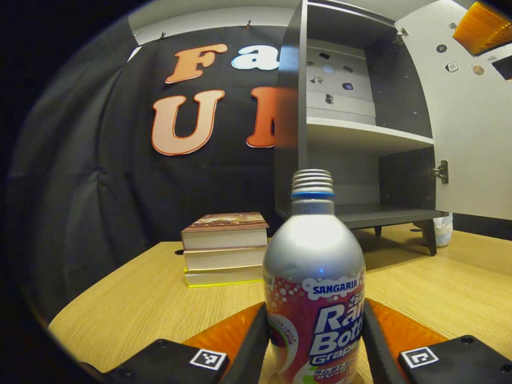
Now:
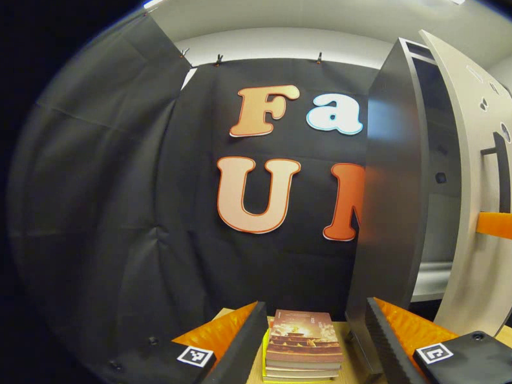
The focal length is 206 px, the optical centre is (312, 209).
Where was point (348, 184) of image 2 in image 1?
[266, 101]
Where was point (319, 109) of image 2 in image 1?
[242, 56]
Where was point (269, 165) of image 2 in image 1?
[197, 96]
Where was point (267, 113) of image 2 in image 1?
[199, 64]
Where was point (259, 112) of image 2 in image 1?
[191, 64]
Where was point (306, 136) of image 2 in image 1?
[231, 74]
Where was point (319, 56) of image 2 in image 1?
[248, 23]
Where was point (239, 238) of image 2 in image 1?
[171, 164]
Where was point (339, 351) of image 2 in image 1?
[264, 223]
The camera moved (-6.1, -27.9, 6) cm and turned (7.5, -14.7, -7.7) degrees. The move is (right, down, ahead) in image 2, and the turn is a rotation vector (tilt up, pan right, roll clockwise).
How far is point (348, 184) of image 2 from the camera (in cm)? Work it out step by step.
Same point in image 1: (266, 101)
Lens distortion: too large to triangulate
Depth: about 68.3 cm
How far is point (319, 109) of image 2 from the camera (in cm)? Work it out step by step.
Same point in image 1: (242, 56)
Lens distortion: too large to triangulate
Depth: about 73.0 cm
